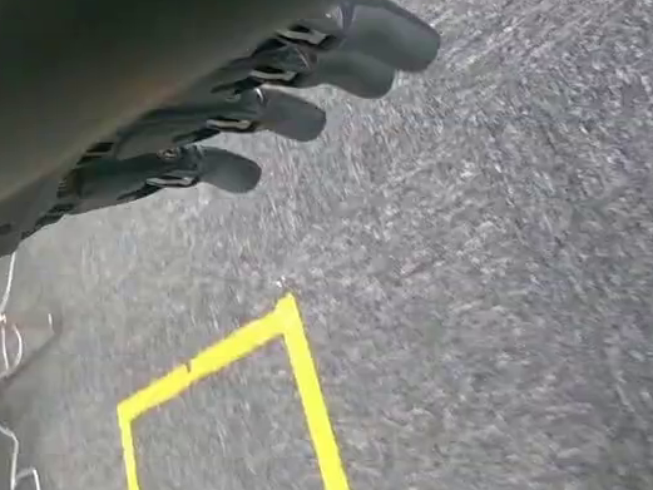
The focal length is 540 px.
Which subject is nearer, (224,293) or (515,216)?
(515,216)

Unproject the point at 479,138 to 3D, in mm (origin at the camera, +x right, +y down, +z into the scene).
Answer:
(131, -91, 462)

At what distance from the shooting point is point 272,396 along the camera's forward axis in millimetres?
627

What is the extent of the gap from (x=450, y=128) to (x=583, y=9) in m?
0.134

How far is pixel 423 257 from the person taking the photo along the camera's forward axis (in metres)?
0.497

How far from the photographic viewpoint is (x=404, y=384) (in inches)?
20.14

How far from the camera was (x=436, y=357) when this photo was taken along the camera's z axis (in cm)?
48.8

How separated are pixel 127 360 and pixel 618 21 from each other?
30.54 inches

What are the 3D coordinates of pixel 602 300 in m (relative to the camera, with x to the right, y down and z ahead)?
(0.203, 0.041, 0.398)

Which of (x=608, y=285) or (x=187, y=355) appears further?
(x=187, y=355)

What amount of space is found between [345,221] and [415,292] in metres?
0.109

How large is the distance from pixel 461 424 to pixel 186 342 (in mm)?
413

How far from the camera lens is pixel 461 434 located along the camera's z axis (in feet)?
1.556

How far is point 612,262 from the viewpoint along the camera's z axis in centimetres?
39.4

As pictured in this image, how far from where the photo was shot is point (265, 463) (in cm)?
63.7

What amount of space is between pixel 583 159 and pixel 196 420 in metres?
0.576

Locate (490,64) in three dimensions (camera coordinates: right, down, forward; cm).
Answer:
(13.9, -15.3, 45.5)

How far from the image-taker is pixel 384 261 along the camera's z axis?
1.722 ft

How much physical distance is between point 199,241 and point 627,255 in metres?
0.512

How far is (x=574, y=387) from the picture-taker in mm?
413

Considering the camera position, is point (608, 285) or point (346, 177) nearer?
point (608, 285)
